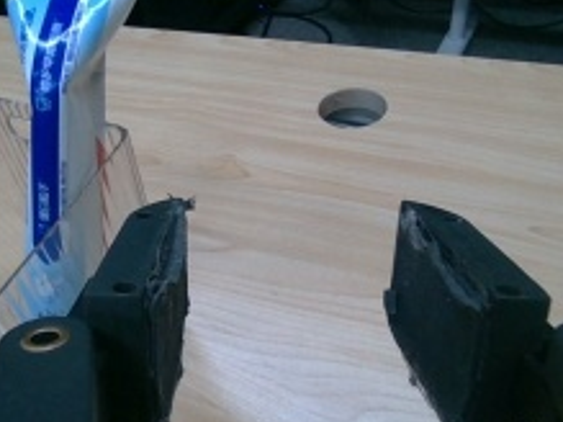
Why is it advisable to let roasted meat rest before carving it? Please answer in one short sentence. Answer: Resting helps the meat retain its juices when it is carved.
Nearer to camera: the point seen at x=55, y=111, or the point at x=489, y=55? Reply in plain English. Answer: The point seen at x=55, y=111.
In this picture, how far from the camera is the point at x=8, y=158, in inches? Reply in plain English. Answer: Somewhere near 10.8 inches.
Distance of the point at x=546, y=382 from the lens, in inches? Reply in plain English. Answer: Approximately 2.8 inches.
Looking at this photo, what's the depth of the point at x=307, y=99, in inches? Reply in plain English. Answer: Its depth is about 16.8 inches.
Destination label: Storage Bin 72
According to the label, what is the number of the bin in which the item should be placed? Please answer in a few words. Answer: Bin number 72
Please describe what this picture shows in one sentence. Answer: The picture shows two dark gripper jaws above a light-coloured tabletop with a round hole, beside a clear container holding a blue and white item.
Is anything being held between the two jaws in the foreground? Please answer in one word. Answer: No
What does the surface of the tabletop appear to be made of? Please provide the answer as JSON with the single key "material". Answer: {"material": "wood or wood-effect laminate"}
